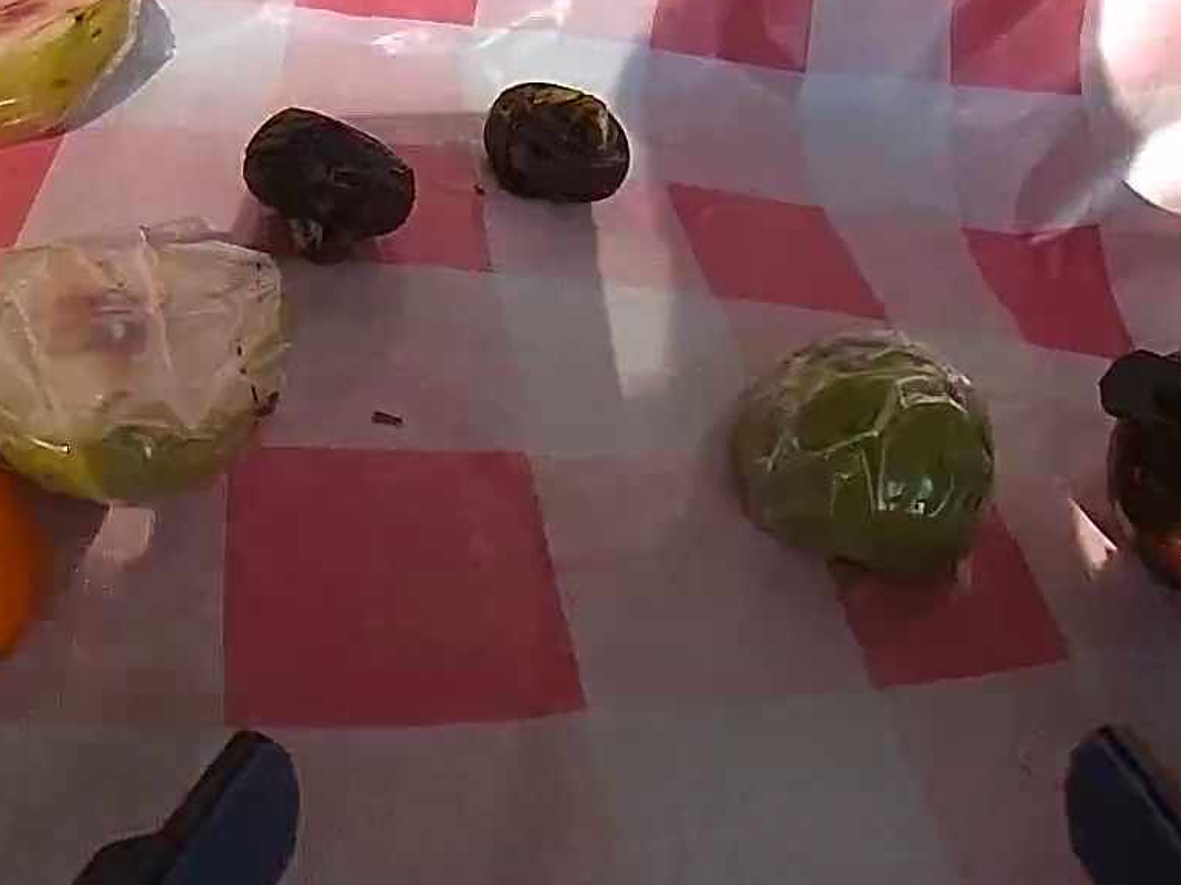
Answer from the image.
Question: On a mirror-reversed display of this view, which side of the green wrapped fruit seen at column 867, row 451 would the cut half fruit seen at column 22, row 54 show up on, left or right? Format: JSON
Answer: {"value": "right"}

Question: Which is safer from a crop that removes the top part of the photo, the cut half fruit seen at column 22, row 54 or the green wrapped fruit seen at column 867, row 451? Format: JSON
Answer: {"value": "the green wrapped fruit"}

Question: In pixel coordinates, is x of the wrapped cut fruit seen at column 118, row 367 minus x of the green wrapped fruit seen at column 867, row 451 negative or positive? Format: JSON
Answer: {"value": "negative"}

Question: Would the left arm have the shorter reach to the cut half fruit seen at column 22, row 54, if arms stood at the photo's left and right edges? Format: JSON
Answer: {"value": "yes"}

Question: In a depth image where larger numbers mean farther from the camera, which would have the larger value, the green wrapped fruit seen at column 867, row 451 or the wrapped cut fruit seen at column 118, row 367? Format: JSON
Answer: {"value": "the green wrapped fruit"}

